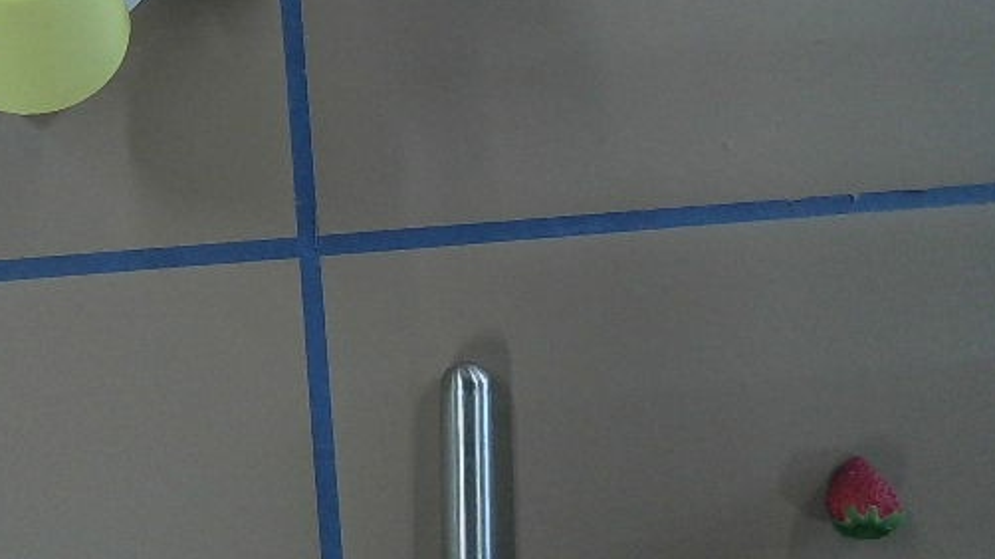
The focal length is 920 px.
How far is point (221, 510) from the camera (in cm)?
42.2
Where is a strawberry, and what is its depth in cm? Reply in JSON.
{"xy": [867, 510], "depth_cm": 40.9}
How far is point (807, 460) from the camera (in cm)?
43.5
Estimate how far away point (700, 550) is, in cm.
43.0
